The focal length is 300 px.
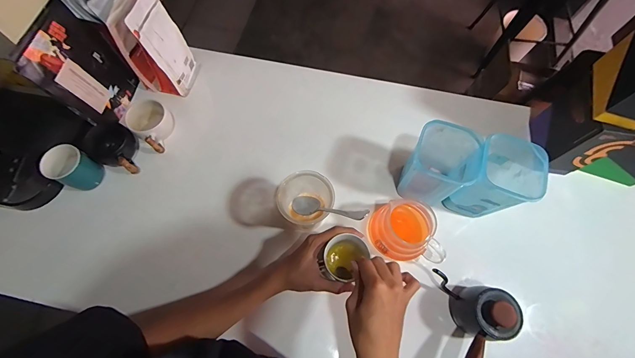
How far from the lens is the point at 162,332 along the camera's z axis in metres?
0.419

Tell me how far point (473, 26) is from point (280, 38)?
1140 millimetres

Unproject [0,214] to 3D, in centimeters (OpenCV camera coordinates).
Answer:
(-56.5, 6.3, 54.1)

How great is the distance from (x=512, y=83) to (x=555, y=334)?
1.287 m

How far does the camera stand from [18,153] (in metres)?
0.531

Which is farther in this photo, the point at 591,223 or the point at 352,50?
the point at 352,50

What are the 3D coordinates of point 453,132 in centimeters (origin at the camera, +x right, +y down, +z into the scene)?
(21.9, -7.5, 48.6)

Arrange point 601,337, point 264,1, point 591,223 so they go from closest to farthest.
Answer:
point 601,337 < point 591,223 < point 264,1

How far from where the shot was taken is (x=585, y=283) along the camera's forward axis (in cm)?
51.2

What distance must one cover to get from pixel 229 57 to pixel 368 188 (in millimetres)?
426

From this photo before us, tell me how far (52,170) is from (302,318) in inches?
19.85

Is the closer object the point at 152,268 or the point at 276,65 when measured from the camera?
the point at 152,268

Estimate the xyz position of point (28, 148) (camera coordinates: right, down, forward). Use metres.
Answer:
(-0.508, -0.054, 0.533)

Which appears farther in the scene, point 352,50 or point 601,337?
point 352,50

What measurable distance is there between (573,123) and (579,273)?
0.846 ft

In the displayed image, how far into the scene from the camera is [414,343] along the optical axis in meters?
0.491

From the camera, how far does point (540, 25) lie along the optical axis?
146.6cm

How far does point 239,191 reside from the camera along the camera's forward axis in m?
0.579

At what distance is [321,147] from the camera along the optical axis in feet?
2.242

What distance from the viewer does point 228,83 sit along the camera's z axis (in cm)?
66.2

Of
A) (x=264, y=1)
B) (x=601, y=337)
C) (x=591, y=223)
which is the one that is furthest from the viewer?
(x=264, y=1)

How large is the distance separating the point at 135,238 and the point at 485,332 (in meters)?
0.612

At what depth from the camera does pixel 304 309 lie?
1.679 ft
